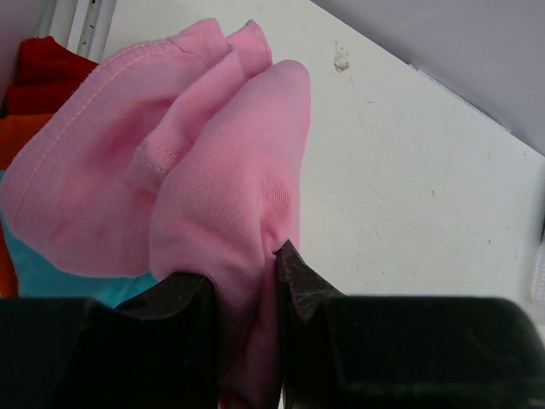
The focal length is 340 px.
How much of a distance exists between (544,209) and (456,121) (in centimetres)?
38.0

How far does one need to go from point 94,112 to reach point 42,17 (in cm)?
19.8

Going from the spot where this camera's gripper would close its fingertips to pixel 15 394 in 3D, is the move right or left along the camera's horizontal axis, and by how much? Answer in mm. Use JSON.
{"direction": "left", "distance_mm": 17}

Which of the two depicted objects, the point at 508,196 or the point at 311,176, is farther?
the point at 508,196

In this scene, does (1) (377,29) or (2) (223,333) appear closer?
(2) (223,333)

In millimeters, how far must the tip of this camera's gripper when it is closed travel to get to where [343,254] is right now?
339

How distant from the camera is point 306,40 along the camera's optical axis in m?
0.408

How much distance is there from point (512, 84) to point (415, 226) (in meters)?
0.253

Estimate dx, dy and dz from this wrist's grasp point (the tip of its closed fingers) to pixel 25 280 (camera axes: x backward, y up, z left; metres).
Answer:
(-0.087, -0.036, 0.167)

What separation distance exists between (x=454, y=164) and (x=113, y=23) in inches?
21.38

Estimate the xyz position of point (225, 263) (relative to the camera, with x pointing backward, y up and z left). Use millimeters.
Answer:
(-110, -18, 13)

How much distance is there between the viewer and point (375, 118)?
0.473 metres

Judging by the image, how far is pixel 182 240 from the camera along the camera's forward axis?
111 millimetres

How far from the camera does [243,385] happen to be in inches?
4.48

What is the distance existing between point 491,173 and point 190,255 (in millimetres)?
695

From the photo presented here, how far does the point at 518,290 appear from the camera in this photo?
0.714 metres

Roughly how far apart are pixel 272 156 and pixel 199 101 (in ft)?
0.164

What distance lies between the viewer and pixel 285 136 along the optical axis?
14.3 centimetres

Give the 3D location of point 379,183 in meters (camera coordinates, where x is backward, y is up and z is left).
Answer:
(-0.487, 0.035, -0.165)

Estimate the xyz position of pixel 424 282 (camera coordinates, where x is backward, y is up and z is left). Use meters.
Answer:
(-0.556, -0.125, -0.265)

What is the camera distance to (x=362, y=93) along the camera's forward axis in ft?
1.501

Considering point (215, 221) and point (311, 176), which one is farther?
point (311, 176)

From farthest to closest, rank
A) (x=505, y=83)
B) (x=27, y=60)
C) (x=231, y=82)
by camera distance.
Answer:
(x=505, y=83)
(x=27, y=60)
(x=231, y=82)

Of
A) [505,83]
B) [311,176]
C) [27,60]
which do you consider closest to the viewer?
[27,60]

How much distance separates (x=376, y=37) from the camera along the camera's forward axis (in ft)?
1.509

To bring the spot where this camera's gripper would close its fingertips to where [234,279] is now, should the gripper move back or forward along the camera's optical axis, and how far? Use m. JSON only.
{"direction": "back", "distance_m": 0.039}

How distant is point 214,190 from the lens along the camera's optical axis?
11.6 cm
